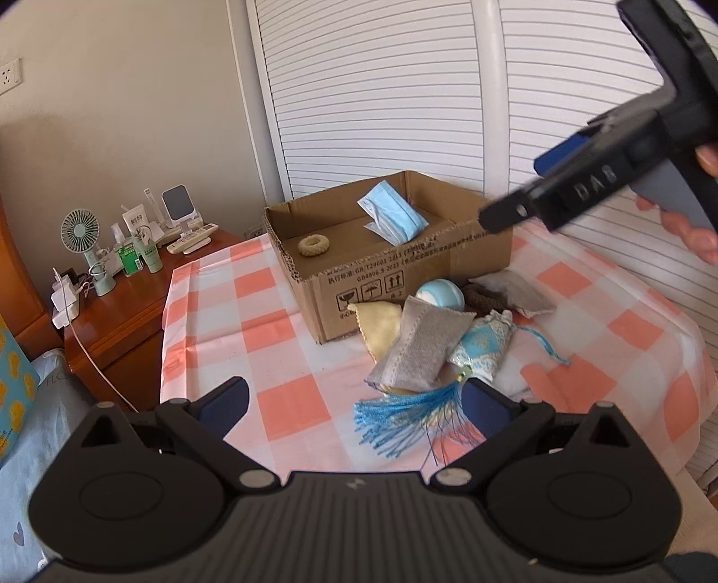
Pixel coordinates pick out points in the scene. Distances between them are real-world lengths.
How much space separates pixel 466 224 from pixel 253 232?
3.172 ft

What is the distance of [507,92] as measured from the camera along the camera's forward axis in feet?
1.444

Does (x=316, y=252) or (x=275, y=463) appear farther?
(x=316, y=252)

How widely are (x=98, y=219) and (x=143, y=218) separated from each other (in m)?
0.285

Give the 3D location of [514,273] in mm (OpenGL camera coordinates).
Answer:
(187, 32, -356)

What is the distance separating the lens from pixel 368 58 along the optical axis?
2.020 ft

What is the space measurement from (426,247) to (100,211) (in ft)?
2.955

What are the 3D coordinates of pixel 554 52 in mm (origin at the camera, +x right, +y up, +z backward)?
(312, 389, -338)

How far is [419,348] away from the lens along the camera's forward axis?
0.864ft

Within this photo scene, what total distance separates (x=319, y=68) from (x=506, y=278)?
2.456ft

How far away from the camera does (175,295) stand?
454mm

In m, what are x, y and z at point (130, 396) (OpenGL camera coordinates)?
(-0.457, -0.194, -0.553)

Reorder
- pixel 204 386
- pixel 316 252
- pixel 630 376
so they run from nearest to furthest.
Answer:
pixel 630 376, pixel 204 386, pixel 316 252

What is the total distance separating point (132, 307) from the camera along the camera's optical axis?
0.555 m

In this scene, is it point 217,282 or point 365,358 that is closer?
point 365,358

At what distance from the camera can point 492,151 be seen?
524mm

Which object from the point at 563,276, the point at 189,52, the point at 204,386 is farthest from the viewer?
the point at 189,52

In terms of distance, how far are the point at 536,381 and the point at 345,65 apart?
2.585 feet

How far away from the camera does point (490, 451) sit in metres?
0.068

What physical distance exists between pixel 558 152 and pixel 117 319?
0.716 m

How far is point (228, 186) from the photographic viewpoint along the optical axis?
100.1 cm

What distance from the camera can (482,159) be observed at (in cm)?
55.1
